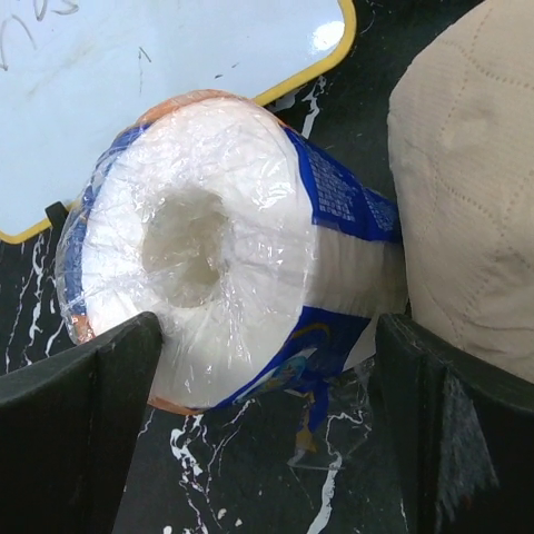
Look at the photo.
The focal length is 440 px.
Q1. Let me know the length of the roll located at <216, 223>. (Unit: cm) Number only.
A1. 12.1

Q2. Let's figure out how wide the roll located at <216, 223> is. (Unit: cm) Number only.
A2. 8.3

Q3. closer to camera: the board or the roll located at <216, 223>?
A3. roll

